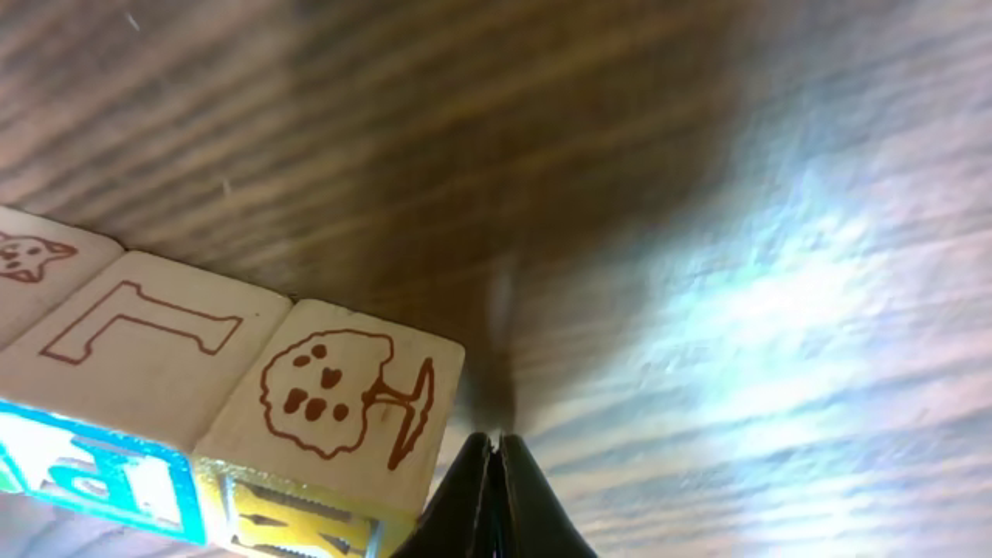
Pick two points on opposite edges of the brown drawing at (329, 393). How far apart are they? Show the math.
Actual size ≈ 2.6 cm
Edge pixels: (260, 383), (430, 408)
Size in pixels = √((430 - 260)² + (408 - 383)²) = 172 px
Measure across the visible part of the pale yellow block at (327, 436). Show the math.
Actual size ≈ 3.1 cm
Edge pixels: (225, 408), (432, 465)
Size in pixels = √((432 - 225)² + (465 - 408)²) = 215 px
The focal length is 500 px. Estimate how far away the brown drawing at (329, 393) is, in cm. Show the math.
Distance from the camera = focal length × actual size / size in pixels = 500 × 2.6 / 172 = 7.6 cm
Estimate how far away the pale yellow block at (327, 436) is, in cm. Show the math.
Distance from the camera = focal length × actual size / size in pixels = 500 × 3.1 / 215 = 7.2 cm
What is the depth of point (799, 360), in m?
0.077
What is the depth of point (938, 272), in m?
0.065
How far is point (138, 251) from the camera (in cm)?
8.6
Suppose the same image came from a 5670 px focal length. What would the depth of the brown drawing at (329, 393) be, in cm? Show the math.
Distance from the camera = focal length × actual size / size in pixels = 5670 × 2.6 / 172 = 85.7 cm
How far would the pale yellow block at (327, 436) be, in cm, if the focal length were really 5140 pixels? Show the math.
Distance from the camera = focal length × actual size / size in pixels = 5140 × 3.1 / 215 = 74.1 cm
